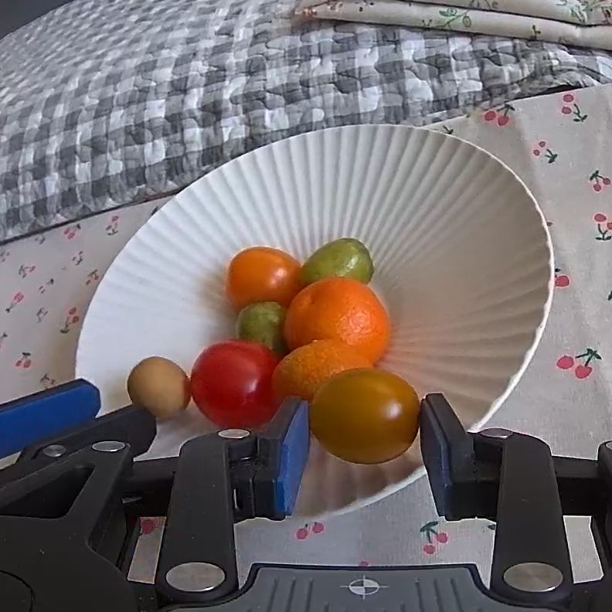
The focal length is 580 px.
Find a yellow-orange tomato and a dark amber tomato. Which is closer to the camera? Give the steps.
Yellow-orange tomato: at (259, 274), depth ≈ 26.4 cm
Dark amber tomato: at (366, 413), depth ≈ 13.5 cm
Depths: 13.5 < 26.4
Answer: dark amber tomato
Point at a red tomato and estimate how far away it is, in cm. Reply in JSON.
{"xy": [229, 375], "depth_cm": 21.1}
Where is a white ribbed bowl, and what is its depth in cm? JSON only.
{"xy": [452, 229], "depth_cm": 26.0}
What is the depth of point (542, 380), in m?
0.225
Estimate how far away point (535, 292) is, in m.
0.206
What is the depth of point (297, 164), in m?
0.313
